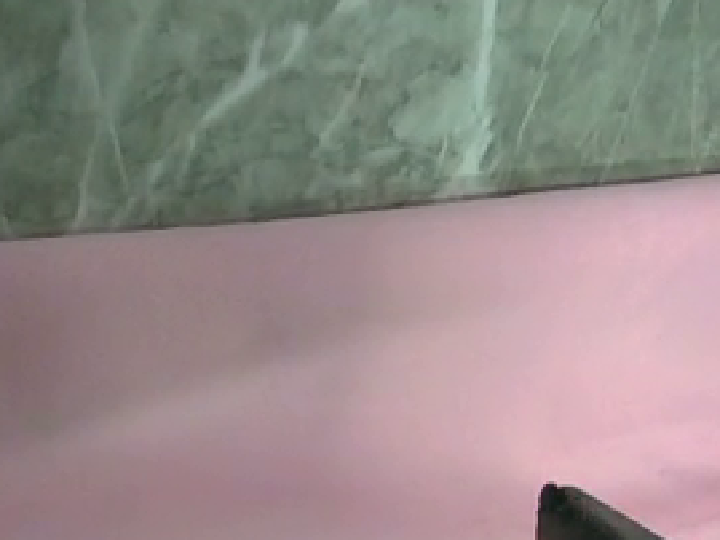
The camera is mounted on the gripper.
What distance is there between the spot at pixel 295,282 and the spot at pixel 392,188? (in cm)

2.8 cm

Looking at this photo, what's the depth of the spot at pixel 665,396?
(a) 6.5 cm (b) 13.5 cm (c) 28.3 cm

(c) 28.3 cm

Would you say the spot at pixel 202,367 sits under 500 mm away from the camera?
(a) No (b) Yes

(b) Yes

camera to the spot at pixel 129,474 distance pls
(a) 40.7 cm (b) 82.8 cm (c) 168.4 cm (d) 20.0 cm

(d) 20.0 cm

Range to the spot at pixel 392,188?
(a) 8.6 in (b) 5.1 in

(a) 8.6 in

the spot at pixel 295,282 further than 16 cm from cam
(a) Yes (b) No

(a) Yes

